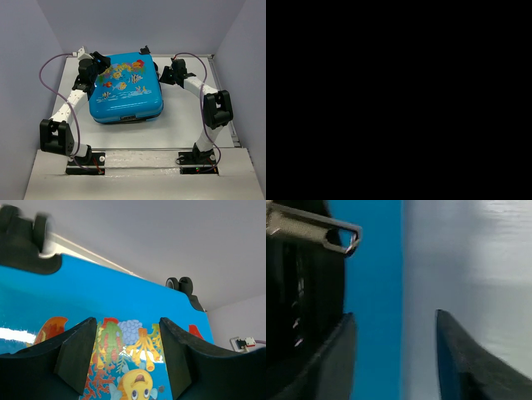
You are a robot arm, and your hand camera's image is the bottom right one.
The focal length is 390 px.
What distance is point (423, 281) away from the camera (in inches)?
9.55

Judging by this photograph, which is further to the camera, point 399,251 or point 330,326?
point 399,251

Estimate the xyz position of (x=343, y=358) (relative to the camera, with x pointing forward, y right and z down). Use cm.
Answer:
(12.2, -1.7, 1.8)

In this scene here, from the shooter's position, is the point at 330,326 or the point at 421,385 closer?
the point at 330,326

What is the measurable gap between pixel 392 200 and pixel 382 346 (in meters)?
0.07

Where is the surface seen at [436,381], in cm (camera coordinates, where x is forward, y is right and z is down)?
(25.3, 2.4, 5.1)

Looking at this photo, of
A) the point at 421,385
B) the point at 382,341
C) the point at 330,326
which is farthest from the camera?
the point at 421,385

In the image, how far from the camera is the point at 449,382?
10.6cm

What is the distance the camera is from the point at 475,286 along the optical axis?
0.23 metres

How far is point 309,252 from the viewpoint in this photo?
13.1 centimetres

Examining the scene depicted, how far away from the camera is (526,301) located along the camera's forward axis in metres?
0.22

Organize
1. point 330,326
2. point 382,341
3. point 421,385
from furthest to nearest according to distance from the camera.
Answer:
point 421,385
point 382,341
point 330,326

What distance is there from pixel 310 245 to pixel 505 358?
0.15 metres

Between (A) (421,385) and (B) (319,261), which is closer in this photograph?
(B) (319,261)

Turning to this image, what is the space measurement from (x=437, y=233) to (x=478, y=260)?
0.03 meters

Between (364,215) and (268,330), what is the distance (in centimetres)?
6.7

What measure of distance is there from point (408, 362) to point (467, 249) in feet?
0.28

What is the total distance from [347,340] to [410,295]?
12.4 cm

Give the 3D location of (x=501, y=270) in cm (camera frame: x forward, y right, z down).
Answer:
(21.9, 5.8, -1.7)

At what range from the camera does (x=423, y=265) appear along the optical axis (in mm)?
241

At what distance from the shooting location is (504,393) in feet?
0.24

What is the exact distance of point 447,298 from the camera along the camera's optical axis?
0.24 m

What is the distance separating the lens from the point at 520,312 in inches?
8.65
